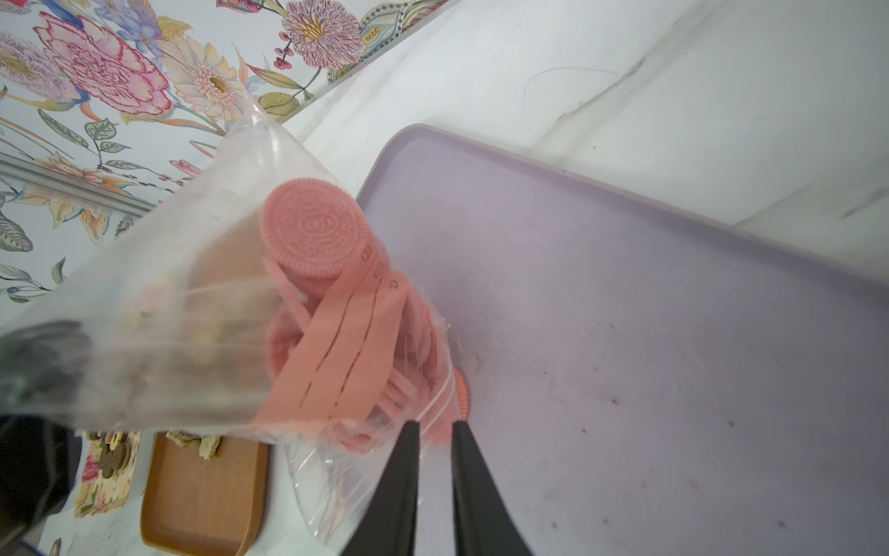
Find the gripper displacement, left-right and up-down in the camera view, that aligns it with the tray located at (625, 336).
a: 3.3 inches to the left, then 0.0 inches up b: 3.3 inches to the right, then 0.0 inches up
b
Along the tool's pointing axis, how far past the tip is the tray located at (625, 336)?
a: 1.9 inches b: 3.3 inches c: 1.1 inches
a
